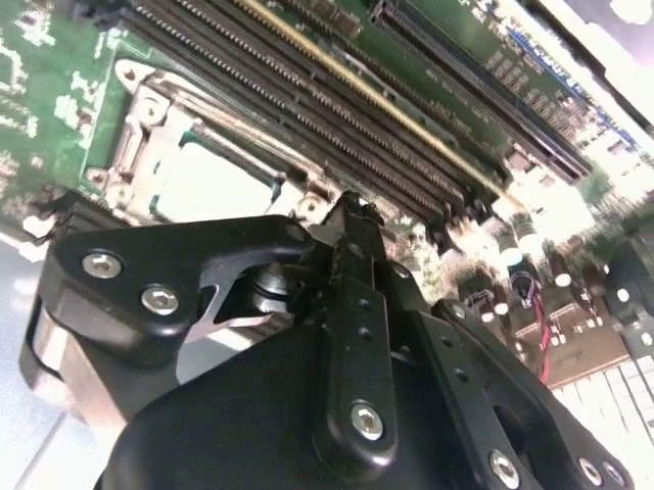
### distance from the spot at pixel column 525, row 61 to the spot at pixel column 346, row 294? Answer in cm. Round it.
9 cm

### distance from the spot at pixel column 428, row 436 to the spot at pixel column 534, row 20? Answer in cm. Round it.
7 cm

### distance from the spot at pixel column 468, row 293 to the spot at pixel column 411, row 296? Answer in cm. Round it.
8 cm

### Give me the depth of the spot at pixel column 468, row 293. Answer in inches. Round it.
7 in

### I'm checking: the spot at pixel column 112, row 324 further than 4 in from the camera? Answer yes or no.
no

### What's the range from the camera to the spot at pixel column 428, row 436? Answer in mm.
72 mm

